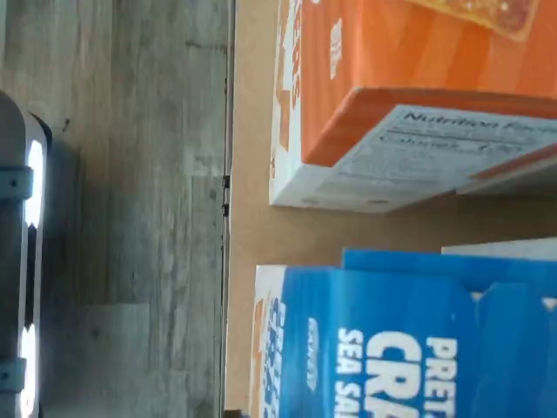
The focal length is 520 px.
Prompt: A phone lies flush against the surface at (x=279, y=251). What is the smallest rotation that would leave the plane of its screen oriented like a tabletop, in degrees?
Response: 0 deg

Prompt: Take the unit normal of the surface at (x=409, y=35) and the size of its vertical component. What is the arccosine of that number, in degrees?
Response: 6 deg

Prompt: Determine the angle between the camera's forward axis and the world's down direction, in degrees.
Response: 8 deg

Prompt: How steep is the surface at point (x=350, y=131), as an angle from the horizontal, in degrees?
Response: 90 deg

